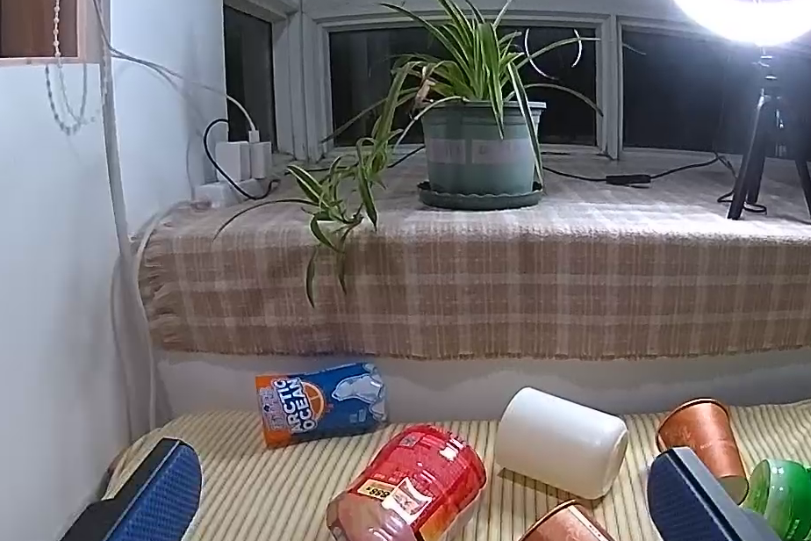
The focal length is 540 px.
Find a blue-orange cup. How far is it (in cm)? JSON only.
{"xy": [320, 401], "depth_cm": 48.1}
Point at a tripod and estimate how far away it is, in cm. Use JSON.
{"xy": [744, 180], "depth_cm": 50.7}
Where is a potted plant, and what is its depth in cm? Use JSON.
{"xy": [482, 151], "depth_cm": 55.0}
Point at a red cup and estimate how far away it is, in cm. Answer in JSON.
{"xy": [406, 503], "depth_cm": 31.3}
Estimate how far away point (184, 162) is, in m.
0.63
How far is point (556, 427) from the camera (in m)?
0.40
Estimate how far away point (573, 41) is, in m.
1.08
